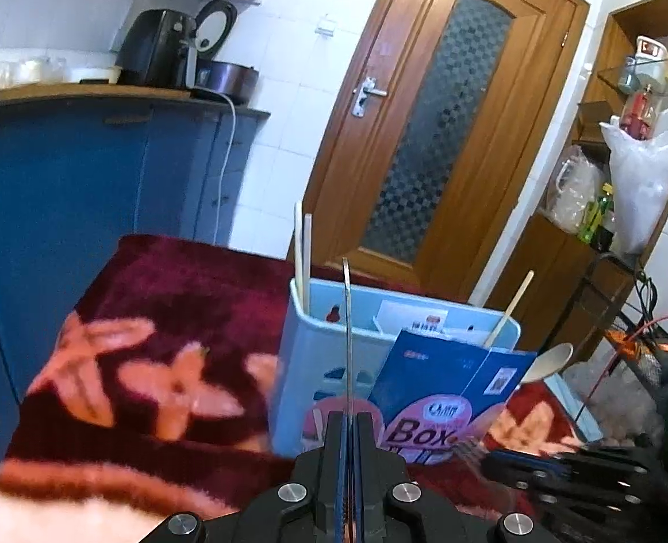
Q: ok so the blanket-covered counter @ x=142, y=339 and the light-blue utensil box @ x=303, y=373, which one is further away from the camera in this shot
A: the blanket-covered counter
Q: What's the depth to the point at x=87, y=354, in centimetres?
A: 23.4 cm
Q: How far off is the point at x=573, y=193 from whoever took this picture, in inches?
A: 42.8 in
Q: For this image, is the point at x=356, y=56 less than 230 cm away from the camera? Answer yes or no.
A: yes
